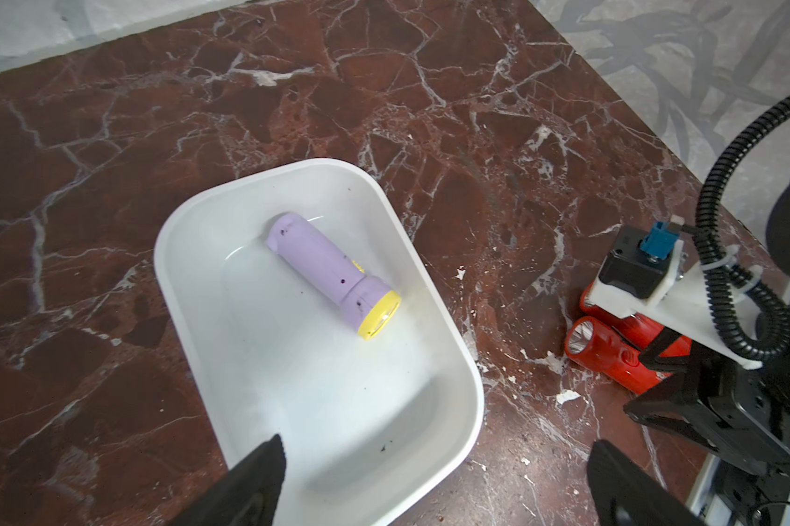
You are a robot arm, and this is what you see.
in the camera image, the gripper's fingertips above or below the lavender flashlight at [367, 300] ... below
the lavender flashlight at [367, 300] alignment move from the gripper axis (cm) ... left: 5.4 / down: 4.0
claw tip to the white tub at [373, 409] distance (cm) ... 19.0
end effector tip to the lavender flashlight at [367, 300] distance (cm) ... 16.8
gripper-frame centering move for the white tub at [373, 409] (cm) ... left: 5.3 / down: 12.8
